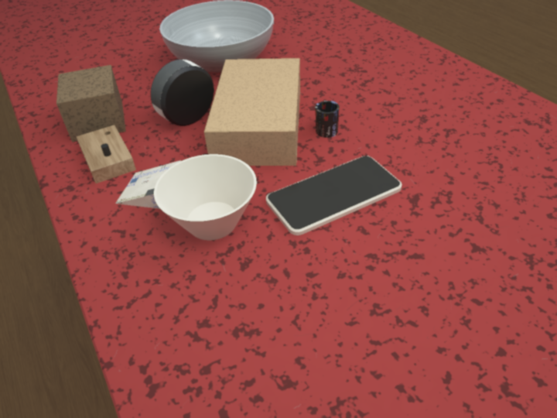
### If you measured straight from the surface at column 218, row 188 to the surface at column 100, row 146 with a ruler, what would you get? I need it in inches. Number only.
7.3

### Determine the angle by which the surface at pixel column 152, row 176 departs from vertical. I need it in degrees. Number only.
68

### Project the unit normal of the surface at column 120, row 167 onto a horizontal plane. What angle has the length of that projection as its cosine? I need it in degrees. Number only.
0

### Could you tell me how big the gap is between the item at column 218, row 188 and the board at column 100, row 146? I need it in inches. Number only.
4.0

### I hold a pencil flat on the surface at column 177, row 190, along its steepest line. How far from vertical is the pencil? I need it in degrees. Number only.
26

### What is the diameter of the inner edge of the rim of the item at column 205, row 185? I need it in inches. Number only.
4.0

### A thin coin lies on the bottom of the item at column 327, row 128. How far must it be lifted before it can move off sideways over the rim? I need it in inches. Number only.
1.2

